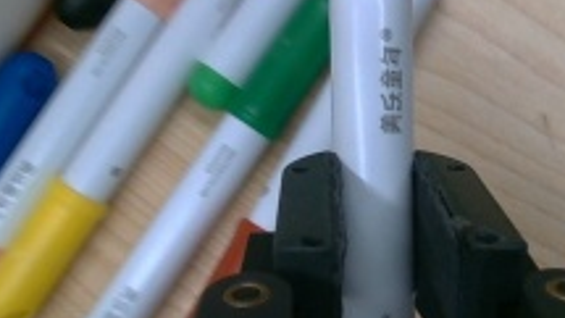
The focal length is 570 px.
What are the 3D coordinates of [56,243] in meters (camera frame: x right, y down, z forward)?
(-0.061, 0.023, 0.161)

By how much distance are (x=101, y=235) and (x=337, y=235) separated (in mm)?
113

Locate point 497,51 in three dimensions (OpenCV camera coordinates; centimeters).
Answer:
(6.2, -3.1, 16.0)

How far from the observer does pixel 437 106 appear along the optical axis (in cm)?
16.1

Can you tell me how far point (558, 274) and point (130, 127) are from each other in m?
0.123

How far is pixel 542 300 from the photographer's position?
0.066 meters

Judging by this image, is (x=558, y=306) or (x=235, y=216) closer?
(x=558, y=306)

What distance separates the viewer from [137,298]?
0.154m

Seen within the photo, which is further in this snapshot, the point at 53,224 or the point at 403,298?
the point at 53,224

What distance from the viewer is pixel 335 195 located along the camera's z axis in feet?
0.292

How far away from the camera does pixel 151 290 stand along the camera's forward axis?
6.10 inches

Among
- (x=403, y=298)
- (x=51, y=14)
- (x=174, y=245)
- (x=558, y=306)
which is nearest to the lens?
(x=558, y=306)

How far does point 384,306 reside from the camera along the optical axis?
0.307 feet

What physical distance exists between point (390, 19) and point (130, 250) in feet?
0.358

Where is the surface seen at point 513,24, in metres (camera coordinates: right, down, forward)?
(0.067, -0.039, 0.160)

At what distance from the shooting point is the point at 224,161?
15.4cm

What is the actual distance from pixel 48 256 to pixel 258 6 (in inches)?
3.55

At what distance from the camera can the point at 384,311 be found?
0.308 feet

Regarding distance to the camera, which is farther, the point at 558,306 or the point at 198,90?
the point at 198,90

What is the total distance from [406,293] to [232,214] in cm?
8.0

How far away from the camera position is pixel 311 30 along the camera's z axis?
0.155 metres

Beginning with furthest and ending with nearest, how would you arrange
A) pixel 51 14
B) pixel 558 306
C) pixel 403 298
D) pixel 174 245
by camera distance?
pixel 51 14
pixel 174 245
pixel 403 298
pixel 558 306

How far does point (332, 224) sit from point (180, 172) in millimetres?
99
